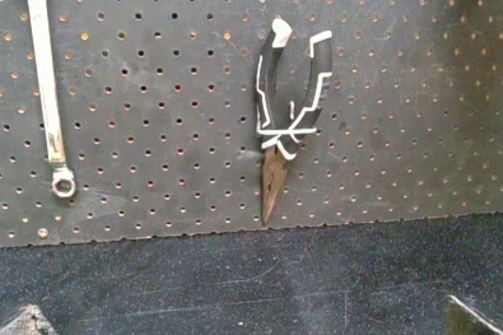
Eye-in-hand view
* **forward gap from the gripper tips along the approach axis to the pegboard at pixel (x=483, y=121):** 29.6 centimeters.
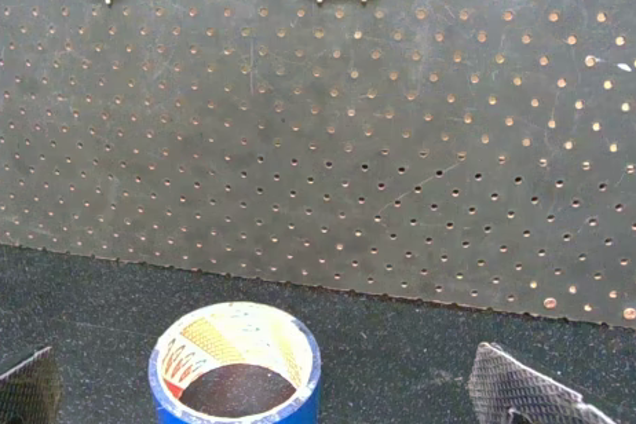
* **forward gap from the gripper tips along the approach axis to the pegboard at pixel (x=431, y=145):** 22.6 centimeters.
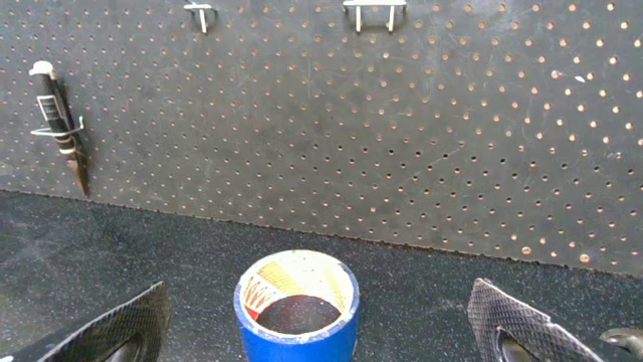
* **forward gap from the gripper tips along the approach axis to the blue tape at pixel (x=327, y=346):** 6.2 centimeters.
